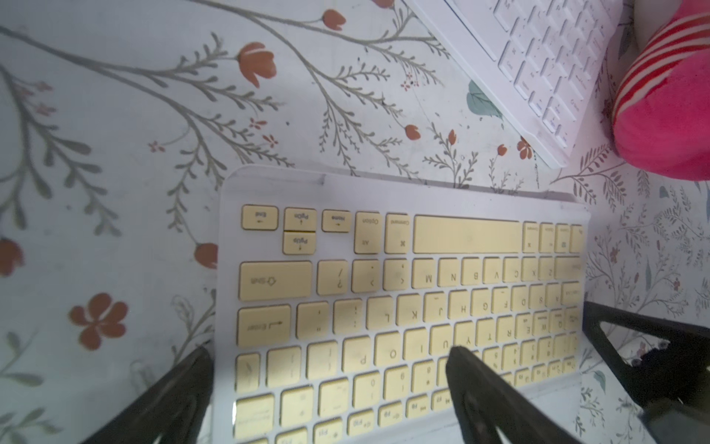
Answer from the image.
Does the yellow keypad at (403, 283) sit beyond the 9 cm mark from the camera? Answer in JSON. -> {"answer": true}
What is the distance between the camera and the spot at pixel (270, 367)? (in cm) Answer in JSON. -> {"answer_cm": 9.3}
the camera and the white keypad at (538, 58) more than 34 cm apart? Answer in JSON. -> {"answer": false}
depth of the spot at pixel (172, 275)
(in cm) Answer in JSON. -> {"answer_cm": 8.5}
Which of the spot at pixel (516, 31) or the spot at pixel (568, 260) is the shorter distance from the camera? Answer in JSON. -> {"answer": "spot at pixel (516, 31)"}
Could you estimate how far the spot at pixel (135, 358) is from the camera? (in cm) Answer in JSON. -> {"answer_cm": 8.1}
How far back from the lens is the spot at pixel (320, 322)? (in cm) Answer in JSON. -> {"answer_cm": 10.1}
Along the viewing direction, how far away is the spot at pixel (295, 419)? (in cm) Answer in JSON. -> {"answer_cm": 9.7}
